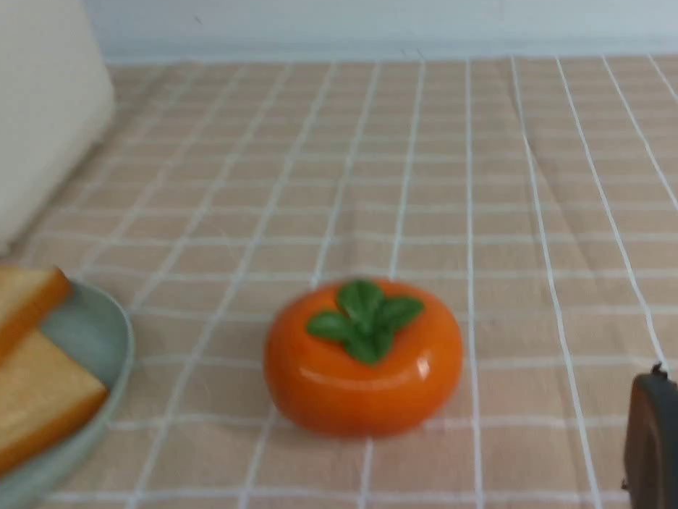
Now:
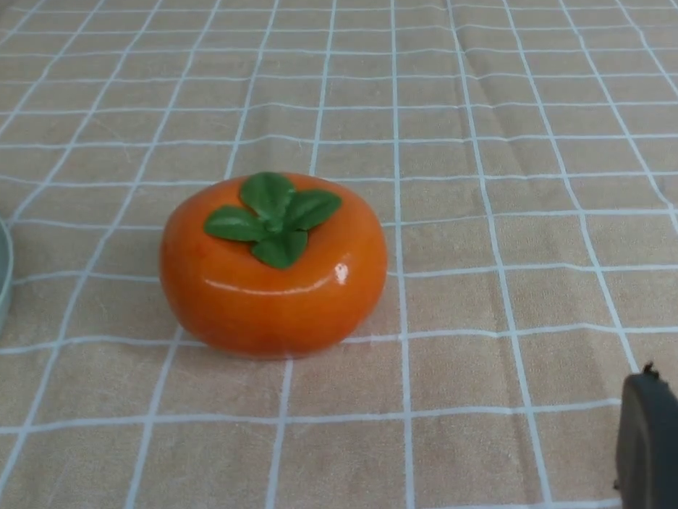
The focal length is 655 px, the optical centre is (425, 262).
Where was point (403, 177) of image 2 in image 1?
[476, 272]
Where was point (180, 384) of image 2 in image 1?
[272, 461]
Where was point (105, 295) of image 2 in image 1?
[209, 376]
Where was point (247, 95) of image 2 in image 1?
[336, 197]
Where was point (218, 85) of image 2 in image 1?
[310, 188]
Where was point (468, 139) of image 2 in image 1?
[538, 239]
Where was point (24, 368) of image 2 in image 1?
[137, 441]
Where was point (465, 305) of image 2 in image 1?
[535, 397]
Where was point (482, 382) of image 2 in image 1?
[551, 472]
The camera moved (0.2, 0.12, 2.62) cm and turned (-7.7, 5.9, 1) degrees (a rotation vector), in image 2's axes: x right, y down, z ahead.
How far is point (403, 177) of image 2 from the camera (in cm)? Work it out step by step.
Same point in image 1: (476, 272)
Lens distortion: small
With the camera's turn undone = (476, 272) rotated by (7.7, -5.9, -1) degrees = (408, 183)
Shift in y = 183 - 177 = 6 px, too small to triangulate
Depth by eye ≈ 36.5 cm
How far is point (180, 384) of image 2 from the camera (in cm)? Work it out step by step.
Same point in image 1: (272, 461)
Lens distortion: small
With the camera's turn undone = (272, 461) rotated by (7.7, -5.9, -1) degrees = (208, 376)
Shift in x = 208 - 180 = 28 px
Pixels from centre = 208 - 425 = -217 px
Depth = (focal length × move right - pixels from centre × move ahead) / shift = (655 × 0.2 - (-217) × 2.62) / 28 = (131 - (-568.54)) / 28 = 699.54 / 28 = 25.0 cm
